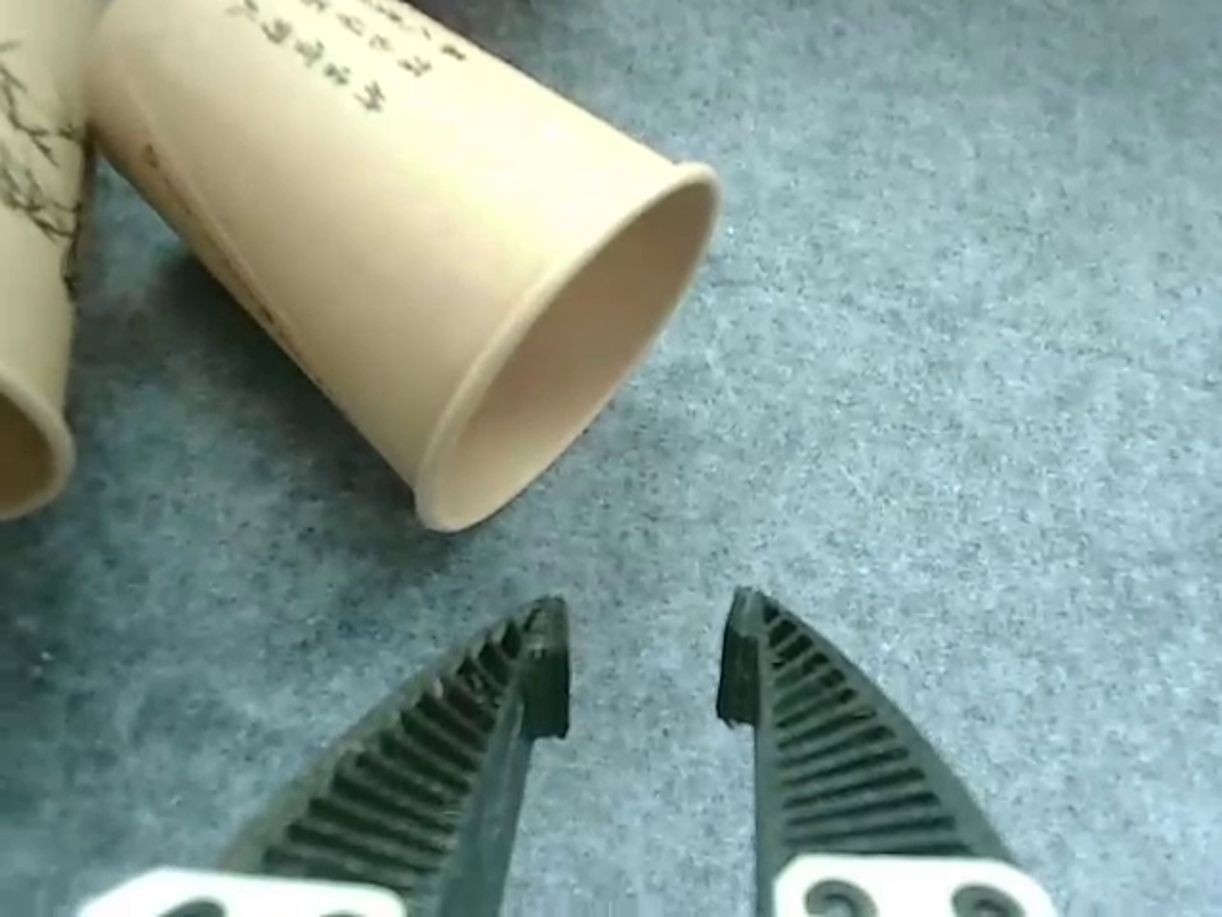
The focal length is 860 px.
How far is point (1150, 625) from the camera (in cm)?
20.7
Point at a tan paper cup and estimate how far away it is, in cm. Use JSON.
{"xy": [461, 249], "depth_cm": 11.2}
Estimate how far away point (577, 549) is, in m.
0.177
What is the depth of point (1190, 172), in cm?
27.2
